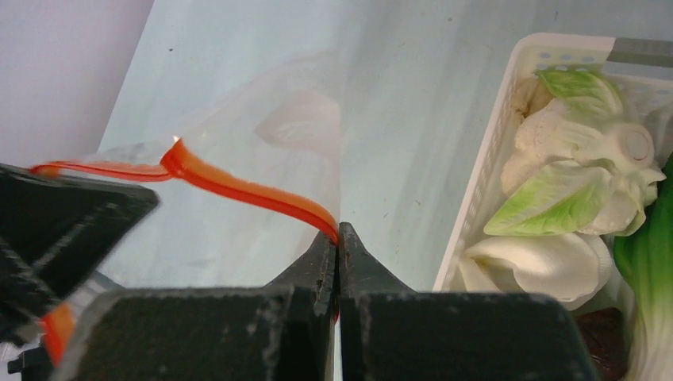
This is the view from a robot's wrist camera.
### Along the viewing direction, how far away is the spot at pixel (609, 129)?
230 mm from the camera.

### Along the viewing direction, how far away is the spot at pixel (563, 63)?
272 mm from the camera.

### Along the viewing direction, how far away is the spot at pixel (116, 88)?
624 mm from the camera.

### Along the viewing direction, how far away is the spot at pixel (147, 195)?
209 mm from the camera.

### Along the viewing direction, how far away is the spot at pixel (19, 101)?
513 mm from the camera.

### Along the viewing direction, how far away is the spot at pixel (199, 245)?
462 mm from the camera.

